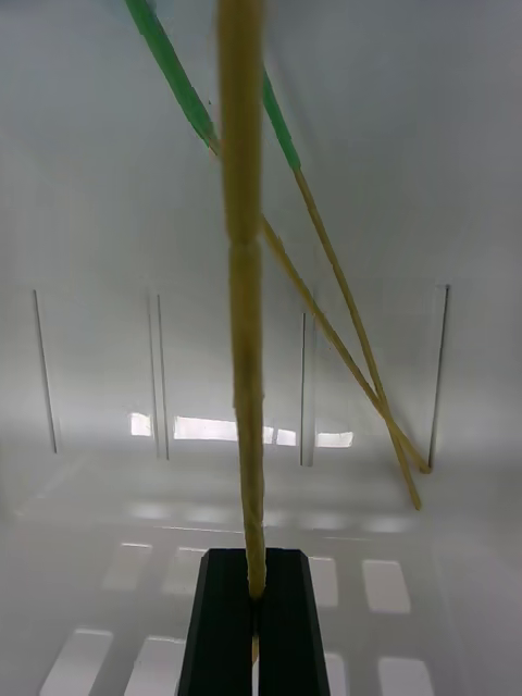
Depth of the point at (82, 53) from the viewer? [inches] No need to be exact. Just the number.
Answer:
6
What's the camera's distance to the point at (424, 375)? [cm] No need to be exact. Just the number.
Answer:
17
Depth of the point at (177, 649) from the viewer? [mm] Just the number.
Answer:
139
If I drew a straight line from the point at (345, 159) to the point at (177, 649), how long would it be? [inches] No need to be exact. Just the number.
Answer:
7
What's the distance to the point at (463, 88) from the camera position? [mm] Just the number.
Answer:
140
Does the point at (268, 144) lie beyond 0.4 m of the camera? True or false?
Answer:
False
